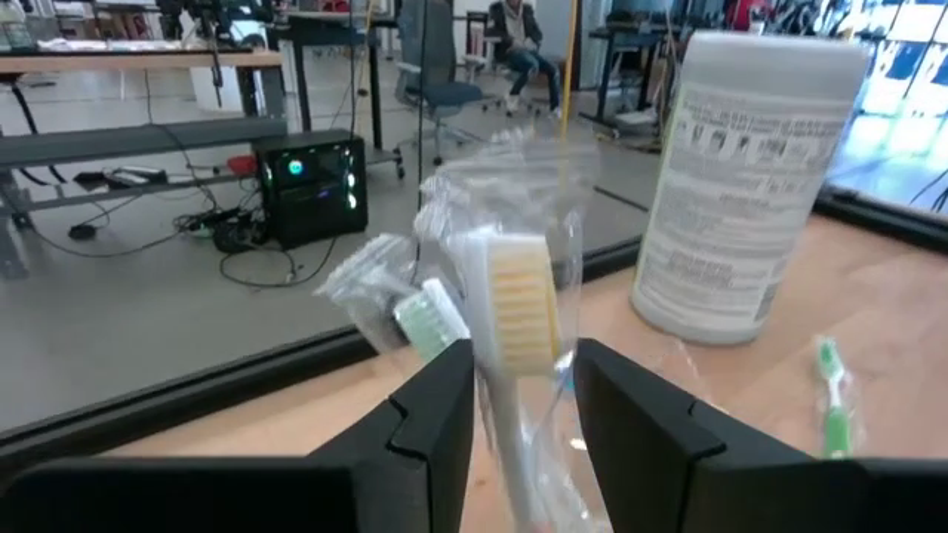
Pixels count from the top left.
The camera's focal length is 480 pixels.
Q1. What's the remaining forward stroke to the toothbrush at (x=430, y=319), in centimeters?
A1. 2.5

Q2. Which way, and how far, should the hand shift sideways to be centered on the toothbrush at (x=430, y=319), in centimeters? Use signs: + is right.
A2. -2.3

